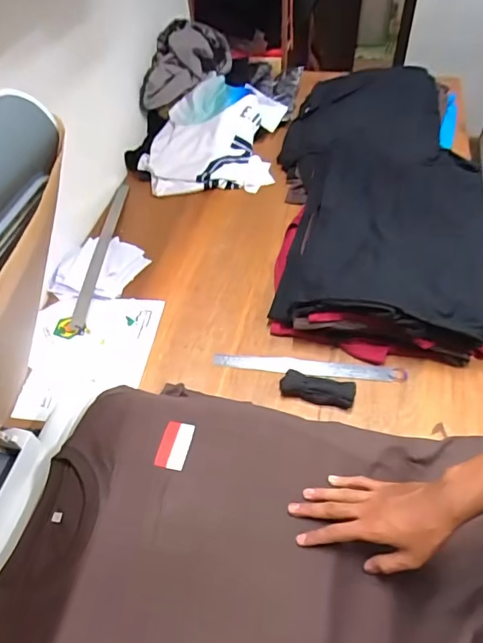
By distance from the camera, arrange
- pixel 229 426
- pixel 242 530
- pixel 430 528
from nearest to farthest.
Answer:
1. pixel 430 528
2. pixel 242 530
3. pixel 229 426

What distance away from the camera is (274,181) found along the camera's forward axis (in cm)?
124.1

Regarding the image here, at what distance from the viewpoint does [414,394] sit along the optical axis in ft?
2.648

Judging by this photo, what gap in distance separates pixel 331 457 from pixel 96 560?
332 mm

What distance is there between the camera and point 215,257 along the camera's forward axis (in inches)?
40.98

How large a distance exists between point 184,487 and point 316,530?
18.2 cm

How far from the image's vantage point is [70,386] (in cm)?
83.1

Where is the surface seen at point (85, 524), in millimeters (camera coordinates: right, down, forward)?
(-202, 262, 582)

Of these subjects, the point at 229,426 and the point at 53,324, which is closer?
the point at 229,426

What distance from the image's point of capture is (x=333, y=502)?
0.565 meters

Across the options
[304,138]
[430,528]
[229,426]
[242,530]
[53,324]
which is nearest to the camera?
[430,528]

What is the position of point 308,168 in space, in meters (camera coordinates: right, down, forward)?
(0.163, -0.371, 1.166)

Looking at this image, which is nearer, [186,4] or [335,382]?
[335,382]

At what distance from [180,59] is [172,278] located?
663 millimetres

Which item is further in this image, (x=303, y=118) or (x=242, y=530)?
(x=303, y=118)

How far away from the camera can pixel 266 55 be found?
164.4 centimetres

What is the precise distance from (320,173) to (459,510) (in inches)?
33.71

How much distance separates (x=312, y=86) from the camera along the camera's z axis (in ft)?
4.907

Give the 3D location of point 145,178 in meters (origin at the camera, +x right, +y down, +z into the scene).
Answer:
(-0.251, -0.371, 1.238)

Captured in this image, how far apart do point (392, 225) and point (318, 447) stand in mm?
556

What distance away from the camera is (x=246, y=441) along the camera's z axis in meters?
0.651

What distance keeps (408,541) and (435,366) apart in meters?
0.410

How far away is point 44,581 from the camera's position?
0.536m
